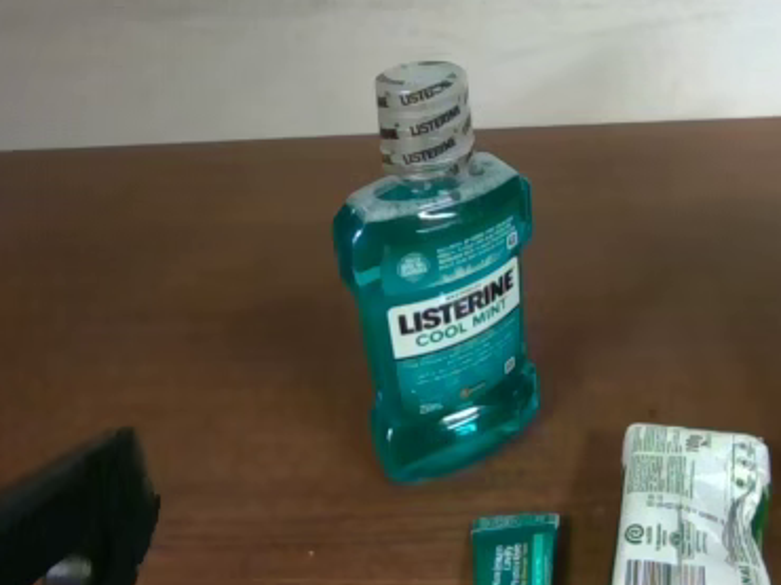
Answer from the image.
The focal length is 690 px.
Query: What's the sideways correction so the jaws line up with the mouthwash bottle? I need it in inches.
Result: Left by 0.7 in
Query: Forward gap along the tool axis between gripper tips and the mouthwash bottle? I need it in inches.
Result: 5.6 in
